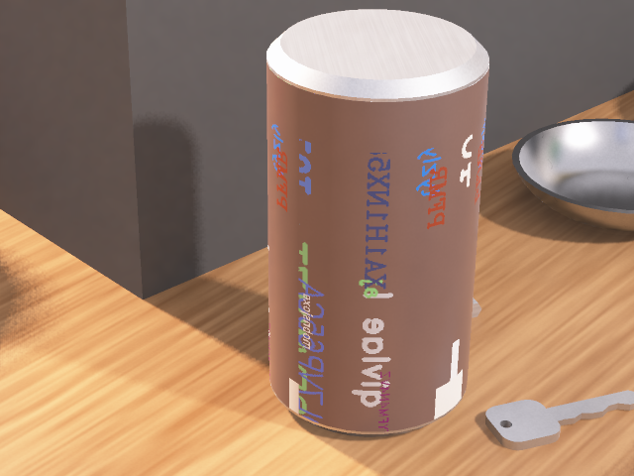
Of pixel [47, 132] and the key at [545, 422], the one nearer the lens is the key at [545, 422].
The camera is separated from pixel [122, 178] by 516 millimeters.
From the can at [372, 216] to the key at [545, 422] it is 97 millimeters.
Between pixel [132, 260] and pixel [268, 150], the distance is 112 millimeters.
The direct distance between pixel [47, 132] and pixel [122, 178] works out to 48 millimeters.
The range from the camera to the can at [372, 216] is 418 millimeters.
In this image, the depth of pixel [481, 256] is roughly 564 millimeters.
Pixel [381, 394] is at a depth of 447 millimeters.
